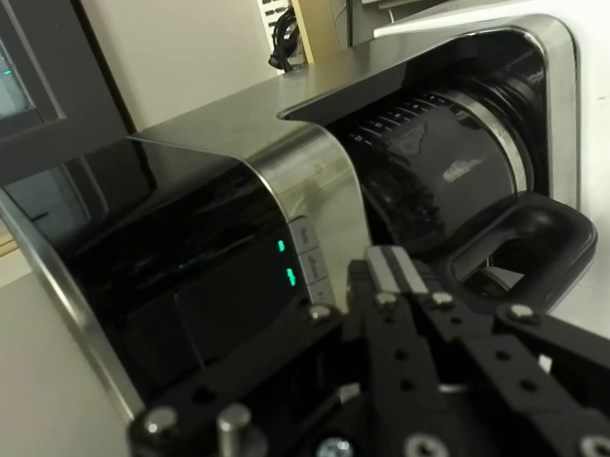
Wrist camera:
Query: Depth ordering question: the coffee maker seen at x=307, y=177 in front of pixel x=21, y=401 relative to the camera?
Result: yes
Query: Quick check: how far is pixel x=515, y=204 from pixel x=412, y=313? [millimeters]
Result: 220 millimetres
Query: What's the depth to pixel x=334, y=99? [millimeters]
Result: 272 millimetres
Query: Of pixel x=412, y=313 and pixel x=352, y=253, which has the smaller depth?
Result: pixel x=412, y=313
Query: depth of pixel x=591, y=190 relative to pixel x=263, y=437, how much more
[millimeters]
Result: 268 millimetres
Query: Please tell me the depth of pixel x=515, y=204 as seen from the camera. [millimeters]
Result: 317 millimetres
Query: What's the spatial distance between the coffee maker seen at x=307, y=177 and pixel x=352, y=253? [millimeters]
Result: 45 millimetres
